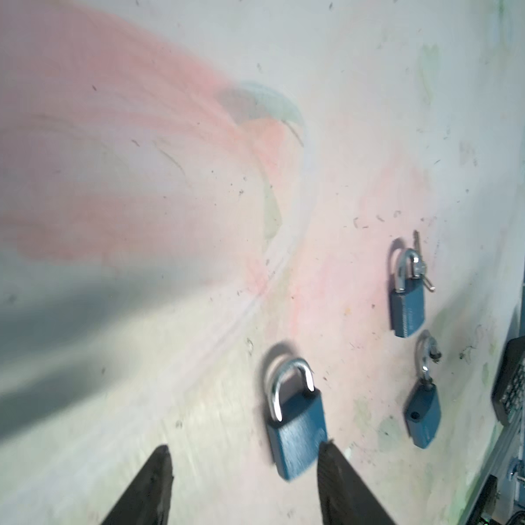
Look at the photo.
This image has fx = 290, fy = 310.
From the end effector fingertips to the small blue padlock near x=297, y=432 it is 0.078 m.
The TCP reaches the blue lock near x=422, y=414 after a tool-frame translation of 0.167 m to the right, 0.131 m down and 0.129 m forward.
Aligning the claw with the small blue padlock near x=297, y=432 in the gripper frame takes 0.031 m to the right and 0.052 m down.
